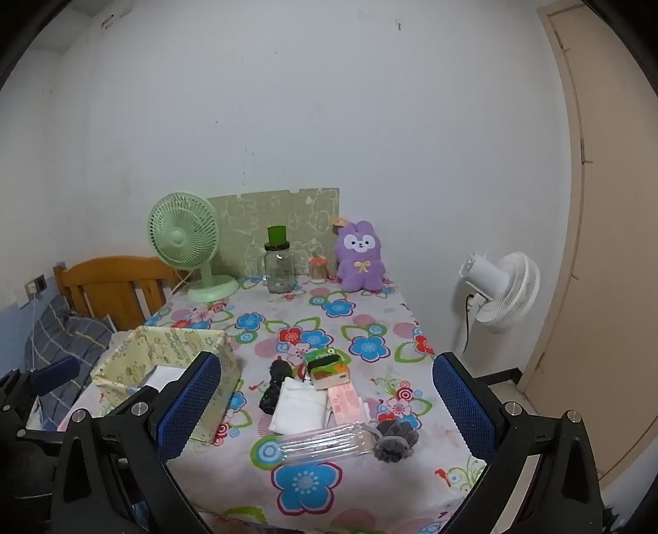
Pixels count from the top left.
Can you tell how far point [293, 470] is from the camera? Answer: Approx. 9.7 inches.
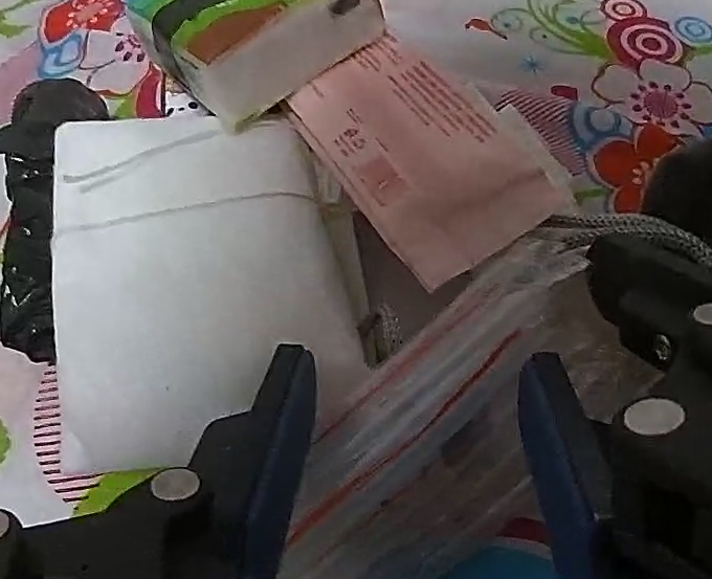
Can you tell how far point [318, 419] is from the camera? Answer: Approx. 5.0 inches.
